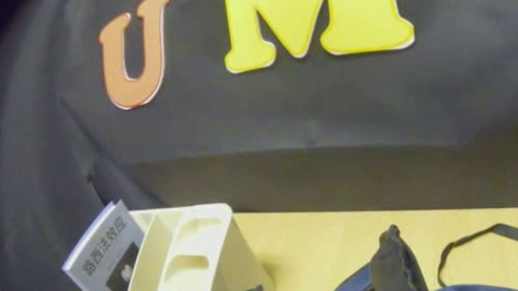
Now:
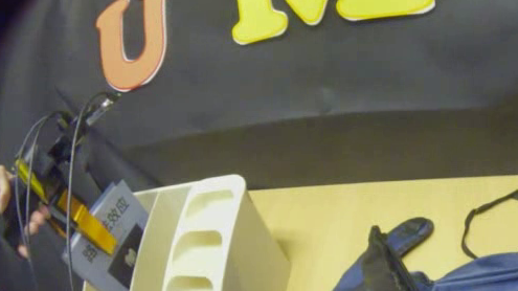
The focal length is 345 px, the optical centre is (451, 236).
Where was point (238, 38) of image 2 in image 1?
[230, 66]
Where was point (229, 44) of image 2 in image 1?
[223, 72]
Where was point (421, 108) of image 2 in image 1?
[402, 142]
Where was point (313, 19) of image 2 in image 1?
[299, 51]
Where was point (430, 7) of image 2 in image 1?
[409, 43]
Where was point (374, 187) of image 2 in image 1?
[358, 217]
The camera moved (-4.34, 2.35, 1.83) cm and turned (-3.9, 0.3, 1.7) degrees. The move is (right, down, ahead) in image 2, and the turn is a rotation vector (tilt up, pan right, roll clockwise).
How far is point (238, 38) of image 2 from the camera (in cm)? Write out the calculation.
Same point in image 1: (230, 66)
Lens distortion: too large to triangulate
Depth by eye ~ 43.9 cm
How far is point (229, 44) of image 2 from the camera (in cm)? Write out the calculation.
Same point in image 1: (223, 72)
Lens distortion: too large to triangulate
Depth by eye ~ 44.8 cm
